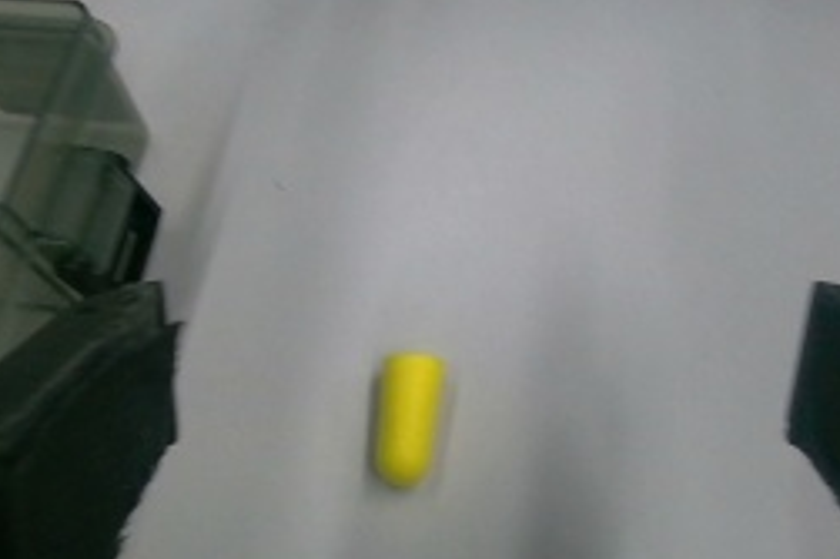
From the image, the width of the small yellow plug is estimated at 1.2 cm.
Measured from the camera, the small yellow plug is 14.0 cm away.
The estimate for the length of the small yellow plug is 2.5 cm.
